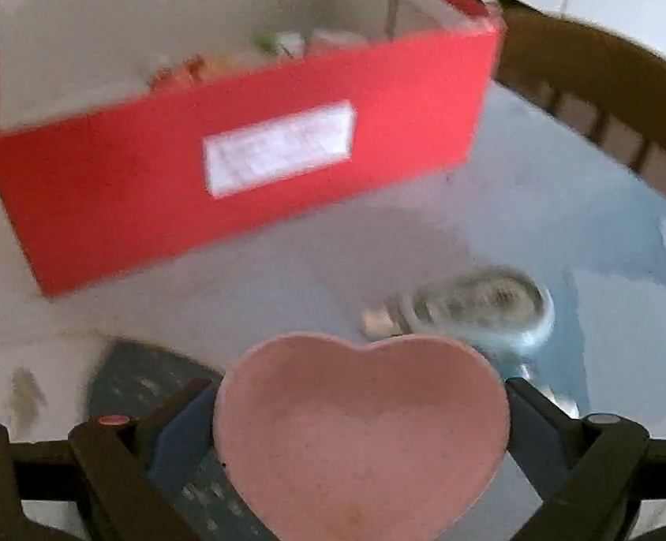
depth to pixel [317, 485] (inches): 5.5
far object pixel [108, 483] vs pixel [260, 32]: pixel [260, 32]
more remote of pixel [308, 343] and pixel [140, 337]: pixel [140, 337]
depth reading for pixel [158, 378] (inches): 10.7
